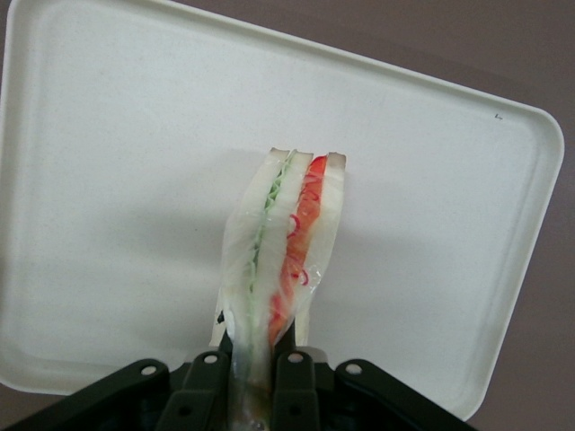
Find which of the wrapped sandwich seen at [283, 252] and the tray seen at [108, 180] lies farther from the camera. tray
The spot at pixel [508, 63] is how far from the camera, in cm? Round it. 26
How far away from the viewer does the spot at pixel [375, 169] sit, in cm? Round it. 25
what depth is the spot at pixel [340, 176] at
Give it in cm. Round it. 17
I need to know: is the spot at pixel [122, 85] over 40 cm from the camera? No.
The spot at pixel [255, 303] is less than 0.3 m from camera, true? Yes.
